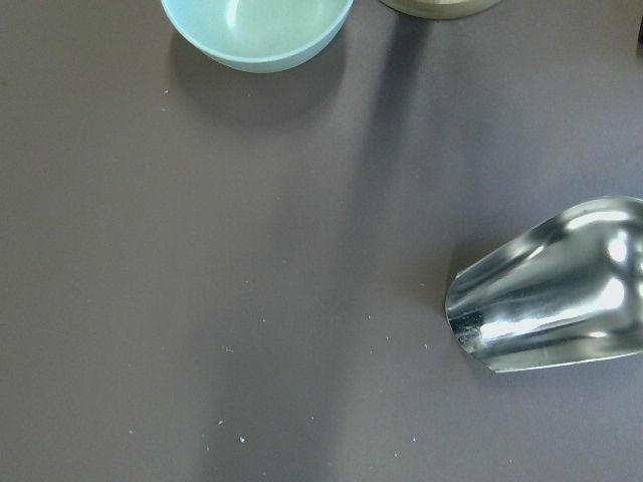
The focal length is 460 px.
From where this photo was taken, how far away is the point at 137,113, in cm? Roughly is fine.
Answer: About 35 centimetres
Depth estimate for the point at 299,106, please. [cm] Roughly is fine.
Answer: About 35 centimetres
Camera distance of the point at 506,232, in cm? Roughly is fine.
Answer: About 33 centimetres
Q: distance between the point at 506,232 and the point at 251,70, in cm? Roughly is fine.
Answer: About 21 centimetres
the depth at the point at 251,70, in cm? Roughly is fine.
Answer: About 32 centimetres
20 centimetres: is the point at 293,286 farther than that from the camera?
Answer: Yes
